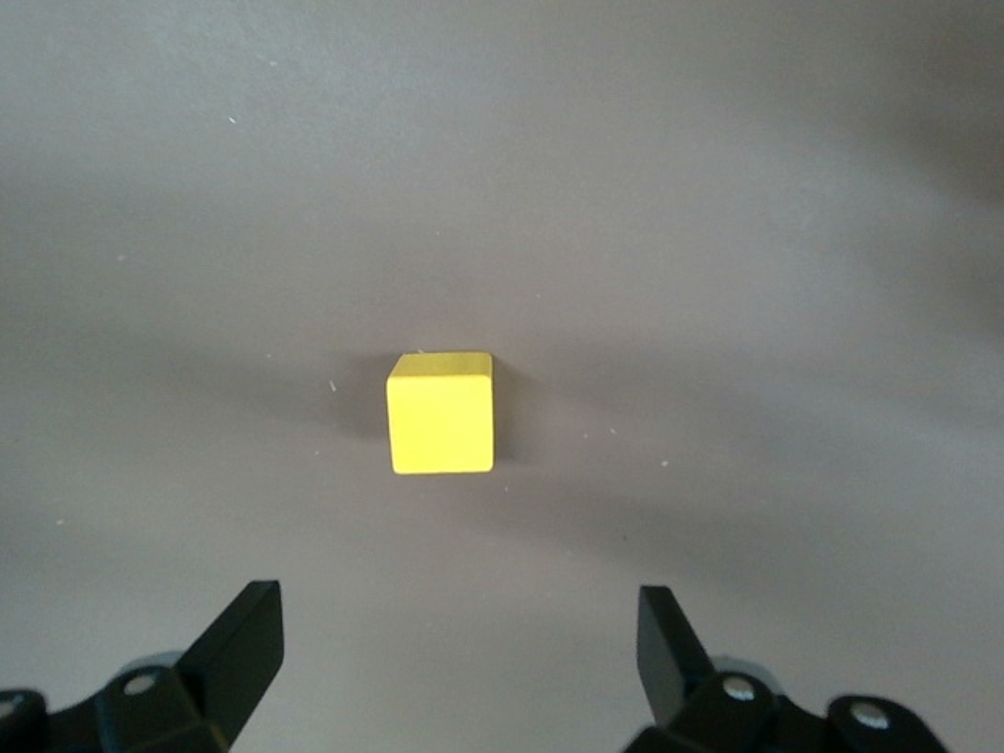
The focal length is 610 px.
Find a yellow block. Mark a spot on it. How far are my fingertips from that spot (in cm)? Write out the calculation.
Where the fingertips would meet: pixel (465, 600), depth ≈ 16.4 cm
Yellow block: pixel (436, 391), depth ≈ 28.7 cm
Forward = object depth - fingertip depth = 28.7 - 16.4 = 12.3 cm
Right of the fingertips ≈ -2.2 cm
Down from the fingertips ≈ -5.4 cm
Distance = √(forward² + right² + down²) = √(12.3² + (-2.2)² + (-5.4)²) = 13.6 cm
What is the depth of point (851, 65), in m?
0.288
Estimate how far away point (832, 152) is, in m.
0.299
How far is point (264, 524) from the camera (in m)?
0.362
